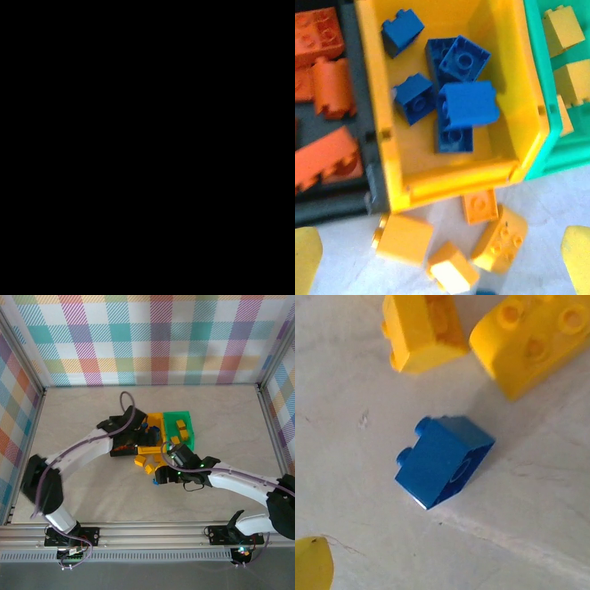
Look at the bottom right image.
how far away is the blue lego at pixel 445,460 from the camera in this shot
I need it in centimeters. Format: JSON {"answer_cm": 13.2}
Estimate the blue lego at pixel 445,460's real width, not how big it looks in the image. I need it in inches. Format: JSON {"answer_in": 1.6}
